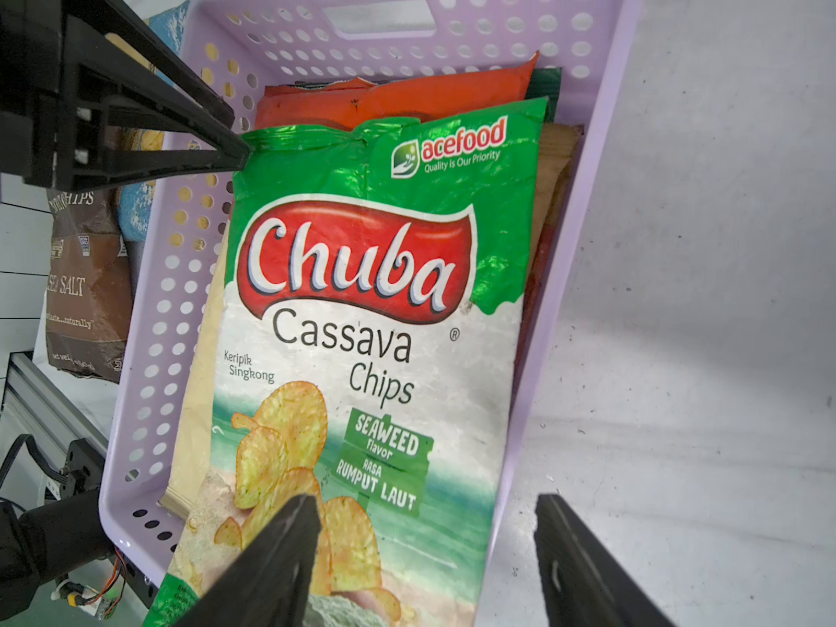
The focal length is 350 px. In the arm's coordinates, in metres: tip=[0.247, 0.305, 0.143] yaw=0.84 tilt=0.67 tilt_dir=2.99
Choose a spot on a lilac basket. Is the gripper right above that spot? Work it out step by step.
Lilac basket: at (252, 44)
Spot straight below the gripper: (480, 456)
Gap right in the image ≈ -0.163 m
Gap up in the image ≈ 0.233 m
Image right, in the arm's axes = (cos(yaw), sin(yaw)) = (cos(0.84), sin(0.84)) = (0.667, 0.745)
Image up, in the arm's axes = (-sin(yaw), cos(yaw)) = (-0.745, 0.667)
Move = gap right × image right + gap up × image up = -0.163 × (0.667, 0.745) + 0.233 × (-0.745, 0.667) = (-0.282, 0.034) m
New position = tip + move = (0.247, 0.305) + (-0.282, 0.034) = (-0.035, 0.339) m
Distance to move = √((-0.282)² + 0.034²) = 0.284 m
Lined up (within 0.02 m)? 0.284 ≥ 0.02, so no
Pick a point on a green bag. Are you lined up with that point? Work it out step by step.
Green bag: at (378, 257)
Spot straight below the gripper: (480, 456)
Gap right in the image ≈ -0.053 m
Gap up in the image ≈ 0.083 m
Image right, in the arm's axes = (cos(yaw), sin(yaw)) = (cos(0.84), sin(0.84)) = (0.667, 0.745)
Image up, in the arm's axes = (-sin(yaw), cos(yaw)) = (-0.745, 0.667)
Move = gap right × image right + gap up × image up = -0.053 × (0.667, 0.745) + 0.083 × (-0.745, 0.667) = (-0.097, 0.016) m
New position = tip + move = (0.247, 0.305) + (-0.097, 0.016) = (0.150, 0.321) m
Distance to move = √((-0.097)² + 0.016²) = 0.098 m
Lined up (within 0.02 m)? 0.098 ≥ 0.02, so no
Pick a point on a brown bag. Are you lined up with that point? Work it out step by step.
Brown bag: at (89, 292)
Spot straight below the gripper: (480, 456)
Gap right in the image ≈ -0.405 m
Gap up in the image ≈ 0.087 m
Image right, in the arm's axes = (cos(yaw), sin(yaw)) = (cos(0.84), sin(0.84)) = (0.667, 0.745)
Image up, in the arm's axes = (-sin(yaw), cos(yaw)) = (-0.745, 0.667)
Move = gap right × image right + gap up × image up = -0.405 × (0.667, 0.745) + 0.087 × (-0.745, 0.667) = (-0.335, -0.244) m
New position = tip + move = (0.247, 0.305) + (-0.335, -0.244) = (-0.088, 0.061) m
Distance to move = √((-0.335)² + (-0.244)²) = 0.414 m
Lined up (within 0.02 m)? 0.414 ≥ 0.02, so no
